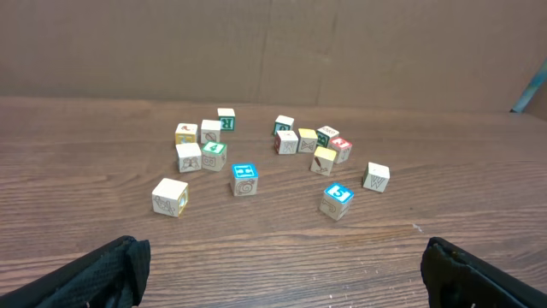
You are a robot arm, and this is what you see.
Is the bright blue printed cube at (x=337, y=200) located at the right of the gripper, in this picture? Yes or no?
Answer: yes
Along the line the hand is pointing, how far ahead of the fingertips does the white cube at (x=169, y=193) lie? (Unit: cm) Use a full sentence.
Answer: Along where the gripper points, the separation between its tips and the white cube at (x=169, y=193) is 18.8 centimetres.
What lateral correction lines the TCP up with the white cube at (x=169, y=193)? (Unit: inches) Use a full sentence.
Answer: For the fingers to line up with the white cube at (x=169, y=193), the hand should shift 4.6 inches left.
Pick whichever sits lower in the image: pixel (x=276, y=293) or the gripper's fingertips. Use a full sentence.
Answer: In the image, pixel (x=276, y=293) appears lower than the gripper's fingertips.
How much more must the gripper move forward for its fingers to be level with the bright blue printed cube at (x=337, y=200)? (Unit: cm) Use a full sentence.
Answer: Only counting the approach direction, the bright blue printed cube at (x=337, y=200) is forward of the fingertip plane by 21.4 centimetres.
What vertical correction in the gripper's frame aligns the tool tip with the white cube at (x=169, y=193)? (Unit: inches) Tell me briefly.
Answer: It's 4.1 inches down in the gripper's frame.
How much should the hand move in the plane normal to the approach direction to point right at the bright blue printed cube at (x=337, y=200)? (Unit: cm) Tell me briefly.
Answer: It's 7.8 centimetres right and 13.1 centimetres down.
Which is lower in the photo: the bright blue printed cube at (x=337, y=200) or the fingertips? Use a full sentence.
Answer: The fingertips are lower in the photo.
